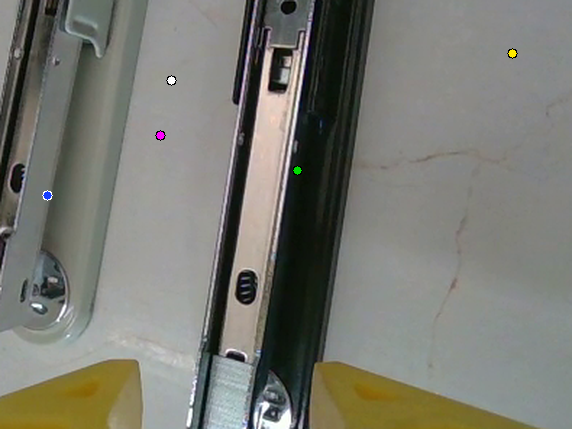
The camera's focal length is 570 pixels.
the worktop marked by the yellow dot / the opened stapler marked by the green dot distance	6.3 cm
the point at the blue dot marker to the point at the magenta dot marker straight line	4.0 cm
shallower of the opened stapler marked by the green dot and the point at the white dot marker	the opened stapler marked by the green dot
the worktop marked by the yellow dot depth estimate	15.1 cm
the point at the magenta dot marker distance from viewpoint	18.1 cm
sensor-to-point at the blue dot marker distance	17.0 cm
